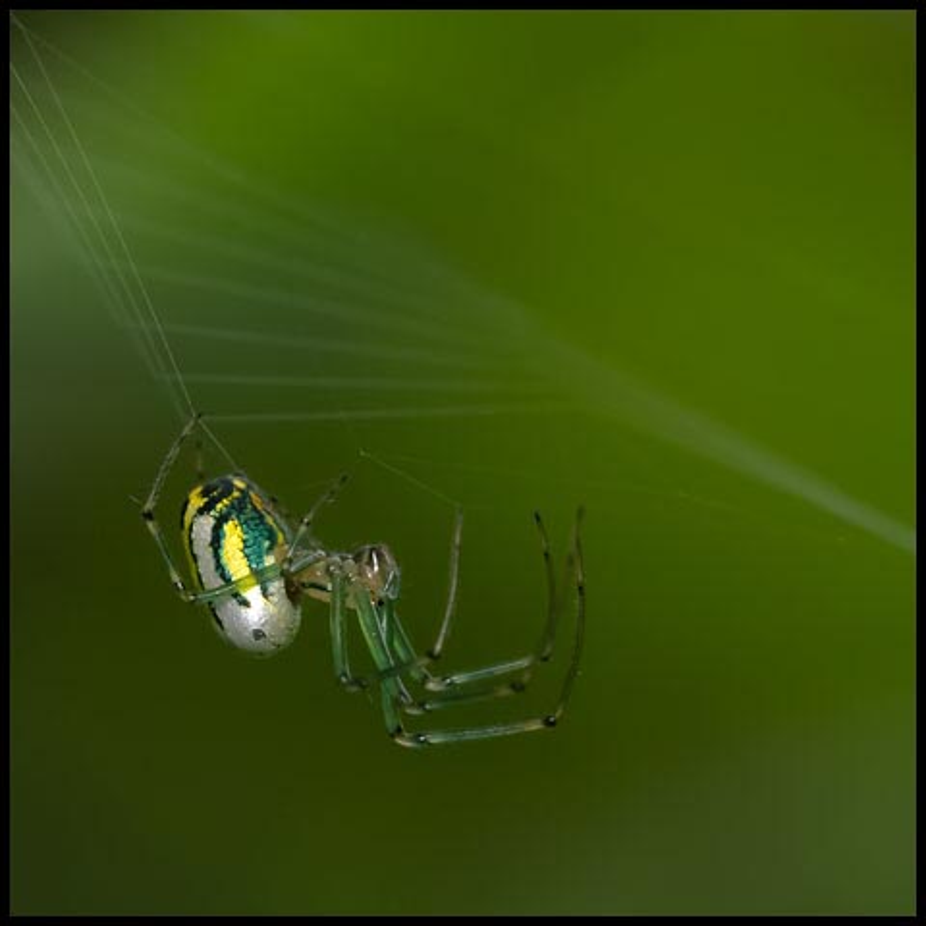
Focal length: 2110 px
Q1. What's the camera's distance to the spider near [357, 583]?
A1. 7.0 centimetres

